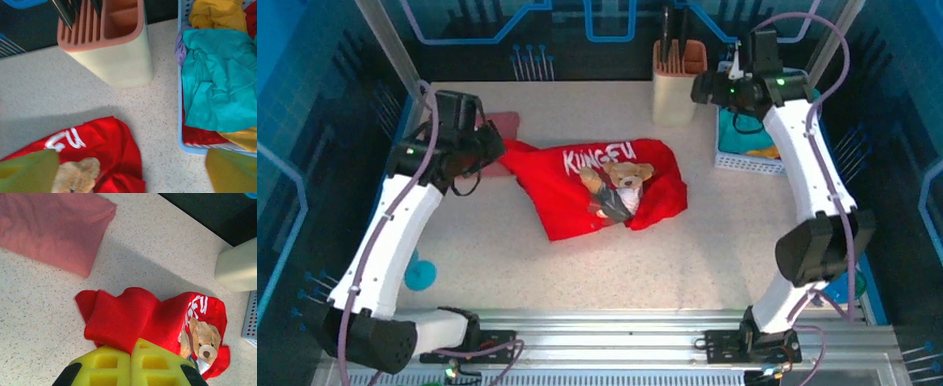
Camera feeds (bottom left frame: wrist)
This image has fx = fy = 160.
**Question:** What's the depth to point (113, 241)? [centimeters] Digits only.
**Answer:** 40.2

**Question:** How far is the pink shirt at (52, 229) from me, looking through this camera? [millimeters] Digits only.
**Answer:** 309

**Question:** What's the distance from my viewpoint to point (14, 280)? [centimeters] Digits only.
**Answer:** 30.6

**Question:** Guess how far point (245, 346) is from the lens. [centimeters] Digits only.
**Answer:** 52.4

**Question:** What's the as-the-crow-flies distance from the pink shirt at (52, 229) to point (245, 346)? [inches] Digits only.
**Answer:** 26.2

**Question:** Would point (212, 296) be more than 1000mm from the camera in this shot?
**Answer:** no

